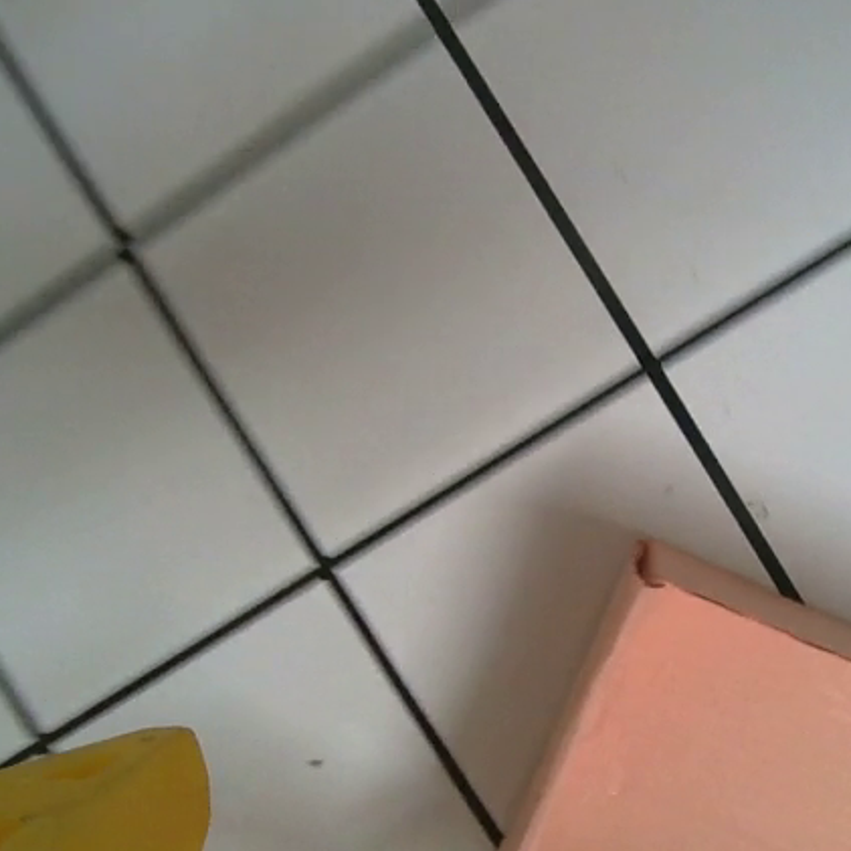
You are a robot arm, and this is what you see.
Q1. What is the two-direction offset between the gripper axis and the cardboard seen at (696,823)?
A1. right by 42 millimeters, then down by 102 millimeters

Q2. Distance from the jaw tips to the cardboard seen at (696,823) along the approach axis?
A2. 79 millimeters

